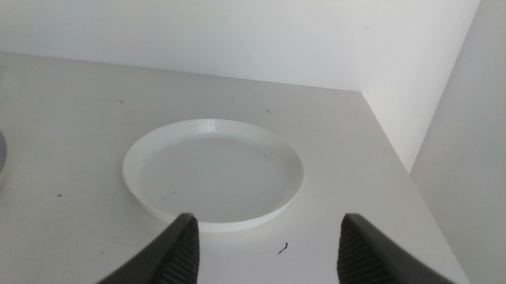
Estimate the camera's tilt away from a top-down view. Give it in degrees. 59
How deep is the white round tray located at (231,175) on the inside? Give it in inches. 0.7
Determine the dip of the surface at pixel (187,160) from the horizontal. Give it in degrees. 1
